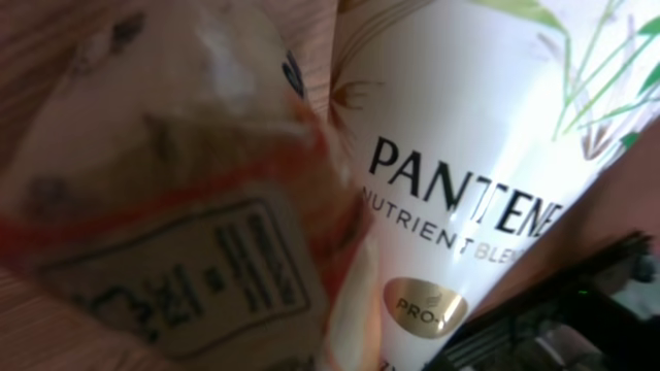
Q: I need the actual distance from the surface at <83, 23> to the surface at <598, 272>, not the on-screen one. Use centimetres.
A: 64.4 cm.
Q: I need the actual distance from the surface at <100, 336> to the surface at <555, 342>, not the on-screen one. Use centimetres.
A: 56.8 cm.
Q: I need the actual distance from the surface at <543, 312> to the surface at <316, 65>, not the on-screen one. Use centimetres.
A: 45.4 cm.
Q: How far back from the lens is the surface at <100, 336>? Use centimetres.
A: 28.9 cm.
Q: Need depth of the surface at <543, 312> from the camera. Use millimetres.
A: 460 mm.
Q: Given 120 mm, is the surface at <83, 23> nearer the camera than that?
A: Nope.
